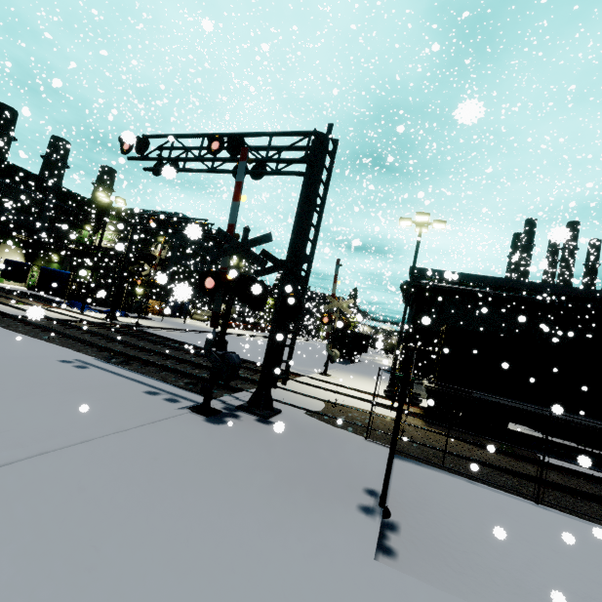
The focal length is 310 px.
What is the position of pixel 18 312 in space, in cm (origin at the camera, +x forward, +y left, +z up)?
(1836, 1664, -70)

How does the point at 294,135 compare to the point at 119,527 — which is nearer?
the point at 119,527

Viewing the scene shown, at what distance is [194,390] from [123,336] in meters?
10.9

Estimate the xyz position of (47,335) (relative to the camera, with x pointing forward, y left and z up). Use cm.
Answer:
(1460, 1186, -160)

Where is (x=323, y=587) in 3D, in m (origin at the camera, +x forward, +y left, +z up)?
(3.46, -0.25, -3.19)

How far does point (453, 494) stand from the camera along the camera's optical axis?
7.01 m

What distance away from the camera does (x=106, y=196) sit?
2552 cm

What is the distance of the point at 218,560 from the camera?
11.6ft

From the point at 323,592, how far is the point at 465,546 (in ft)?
11.3

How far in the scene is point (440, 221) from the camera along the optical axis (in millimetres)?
16796

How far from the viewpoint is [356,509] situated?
518cm

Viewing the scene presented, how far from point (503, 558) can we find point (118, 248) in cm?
908

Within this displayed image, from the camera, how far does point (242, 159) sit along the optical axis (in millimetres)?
9100

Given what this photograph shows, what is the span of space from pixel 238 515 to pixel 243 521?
0.13 meters

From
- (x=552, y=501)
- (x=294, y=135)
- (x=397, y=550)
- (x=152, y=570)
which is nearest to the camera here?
(x=152, y=570)

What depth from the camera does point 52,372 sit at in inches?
383

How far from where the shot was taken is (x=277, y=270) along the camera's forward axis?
927 cm

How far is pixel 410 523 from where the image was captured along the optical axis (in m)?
5.79

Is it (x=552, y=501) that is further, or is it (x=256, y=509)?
(x=552, y=501)

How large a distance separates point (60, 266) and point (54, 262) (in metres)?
1.56

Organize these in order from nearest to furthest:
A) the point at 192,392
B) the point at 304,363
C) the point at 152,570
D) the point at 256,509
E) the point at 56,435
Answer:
the point at 152,570, the point at 256,509, the point at 56,435, the point at 192,392, the point at 304,363

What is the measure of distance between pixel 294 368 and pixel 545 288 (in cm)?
2258

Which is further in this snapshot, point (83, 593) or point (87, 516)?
point (87, 516)
